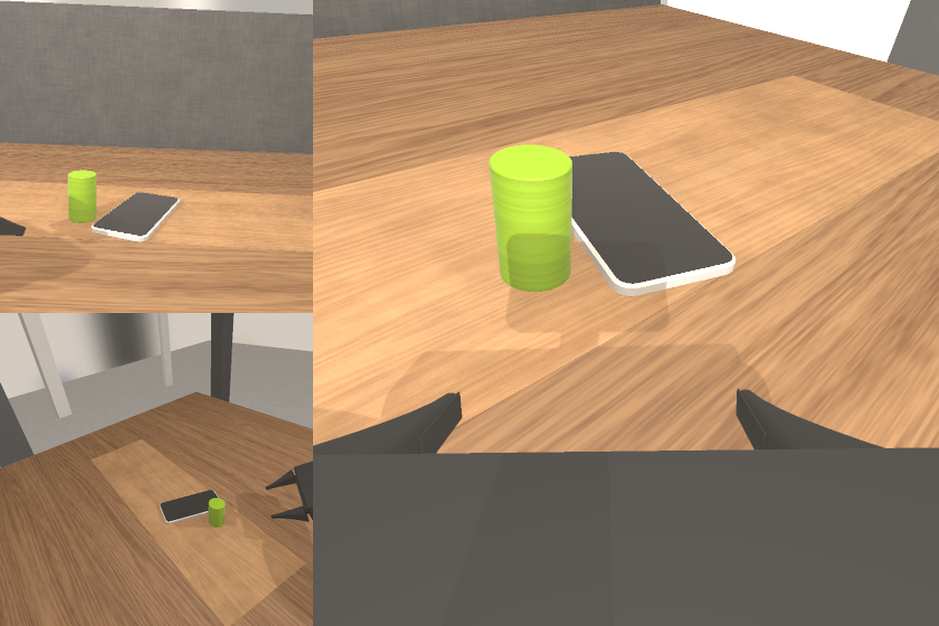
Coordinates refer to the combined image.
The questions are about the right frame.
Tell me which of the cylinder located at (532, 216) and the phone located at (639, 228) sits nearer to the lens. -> the cylinder
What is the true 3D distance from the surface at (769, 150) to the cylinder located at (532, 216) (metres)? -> approximately 0.275 metres
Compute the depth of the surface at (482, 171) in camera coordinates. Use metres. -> approximately 0.351 metres
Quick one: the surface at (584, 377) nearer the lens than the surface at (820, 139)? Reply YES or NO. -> YES
